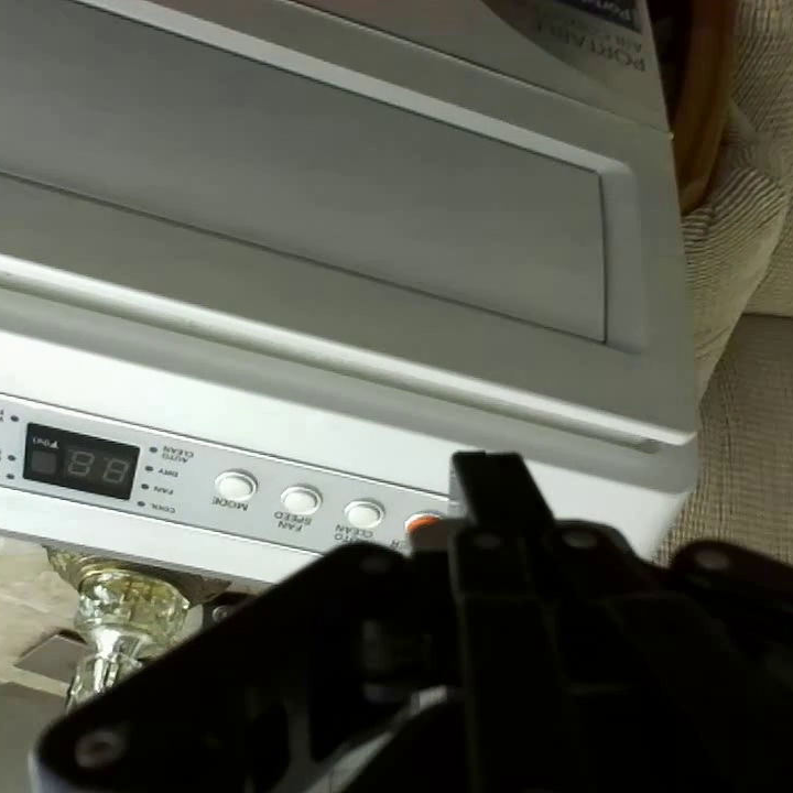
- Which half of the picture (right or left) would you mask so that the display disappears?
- Left
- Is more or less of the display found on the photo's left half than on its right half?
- More
